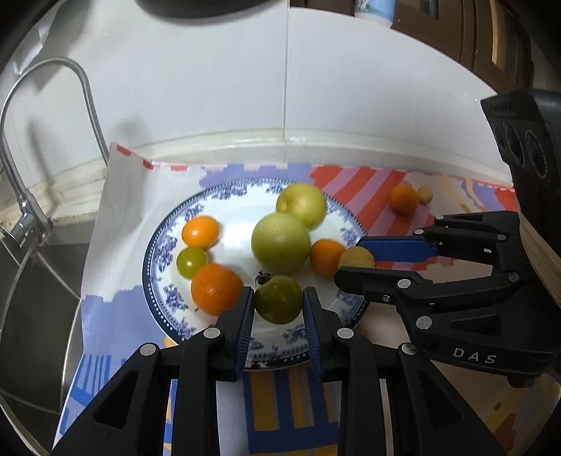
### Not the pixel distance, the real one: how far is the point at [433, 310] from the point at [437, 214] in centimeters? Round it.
Close to 26cm.

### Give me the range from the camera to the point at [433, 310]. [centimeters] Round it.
Around 7cm.

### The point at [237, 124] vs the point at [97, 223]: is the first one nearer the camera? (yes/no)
No

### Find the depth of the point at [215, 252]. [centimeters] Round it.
Depth: 20cm.

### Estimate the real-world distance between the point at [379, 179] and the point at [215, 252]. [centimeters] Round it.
Roughly 26cm.

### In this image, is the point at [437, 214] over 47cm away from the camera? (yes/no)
No

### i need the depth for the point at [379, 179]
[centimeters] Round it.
Roughly 30cm.

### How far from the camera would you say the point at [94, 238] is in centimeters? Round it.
Maybe 17cm.

